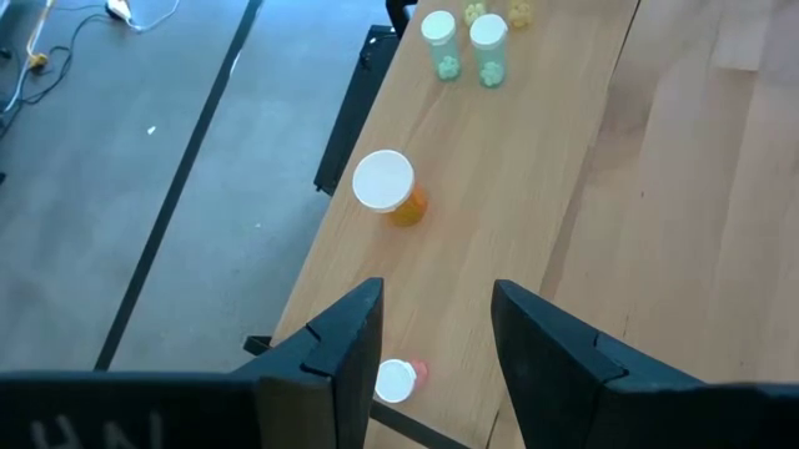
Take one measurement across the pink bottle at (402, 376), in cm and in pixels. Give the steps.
Physical span ≈ 2.5 cm
Edges: (399, 402), (404, 361)
Span in pixels = √((404 - 399)² + (402 - 361)²) = 41 px
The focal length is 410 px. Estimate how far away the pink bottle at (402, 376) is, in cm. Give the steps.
Distance = focal length × physical span / span in pixels = 410 × 2.5 / 41 = 25.0 cm
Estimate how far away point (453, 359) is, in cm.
30.7
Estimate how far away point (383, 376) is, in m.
0.27
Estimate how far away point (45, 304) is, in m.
1.58
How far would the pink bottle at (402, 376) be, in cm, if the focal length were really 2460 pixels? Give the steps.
Distance = focal length × physical span / span in pixels = 2460 × 2.5 / 41 = 150.0 cm
